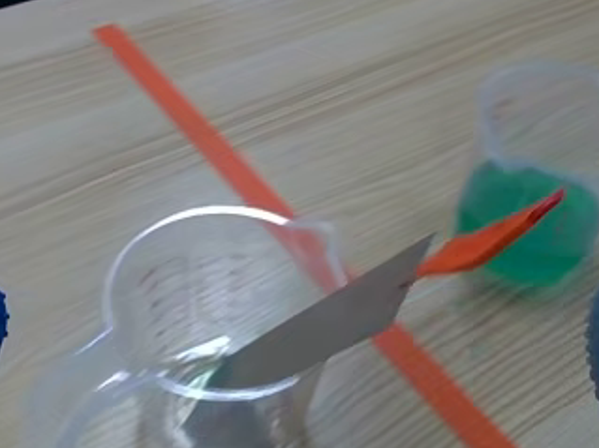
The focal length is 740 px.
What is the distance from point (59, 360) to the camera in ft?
1.149

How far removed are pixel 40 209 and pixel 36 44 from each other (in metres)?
0.172

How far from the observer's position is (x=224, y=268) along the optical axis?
0.326m

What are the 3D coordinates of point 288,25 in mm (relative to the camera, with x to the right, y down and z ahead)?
(-10, -153, 581)

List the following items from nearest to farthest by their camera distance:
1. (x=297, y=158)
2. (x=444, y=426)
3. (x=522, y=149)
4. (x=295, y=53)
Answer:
(x=444, y=426)
(x=522, y=149)
(x=297, y=158)
(x=295, y=53)

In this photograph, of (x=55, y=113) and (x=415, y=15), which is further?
(x=415, y=15)

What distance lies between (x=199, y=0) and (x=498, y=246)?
1.510 feet

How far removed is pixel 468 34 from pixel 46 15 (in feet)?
1.065

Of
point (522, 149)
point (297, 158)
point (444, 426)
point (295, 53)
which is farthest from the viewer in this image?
point (295, 53)

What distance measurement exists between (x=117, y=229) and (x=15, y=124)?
0.389 ft

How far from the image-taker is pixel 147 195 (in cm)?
43.6

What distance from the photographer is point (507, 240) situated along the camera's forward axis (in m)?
0.191

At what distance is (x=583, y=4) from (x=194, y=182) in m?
0.383

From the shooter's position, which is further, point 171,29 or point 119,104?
point 171,29

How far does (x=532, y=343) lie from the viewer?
1.258 ft

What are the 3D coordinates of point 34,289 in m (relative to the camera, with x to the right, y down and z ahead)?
(-0.140, 0.035, 0.379)

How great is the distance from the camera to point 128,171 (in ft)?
1.472

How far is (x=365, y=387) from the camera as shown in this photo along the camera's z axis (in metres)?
0.356

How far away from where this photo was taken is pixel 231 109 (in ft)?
1.642

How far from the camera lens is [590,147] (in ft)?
1.377

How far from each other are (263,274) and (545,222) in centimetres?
14.8

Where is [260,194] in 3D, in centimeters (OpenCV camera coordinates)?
(-2.4, -1.8, 44.5)
